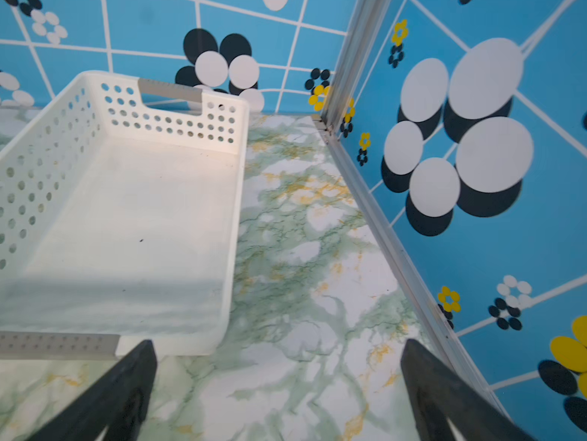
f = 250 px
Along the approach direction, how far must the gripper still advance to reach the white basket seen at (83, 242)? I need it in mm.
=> approx. 158 mm
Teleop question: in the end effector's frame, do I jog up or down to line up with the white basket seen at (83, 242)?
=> down
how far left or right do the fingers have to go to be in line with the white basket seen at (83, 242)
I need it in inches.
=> left 7.8 in
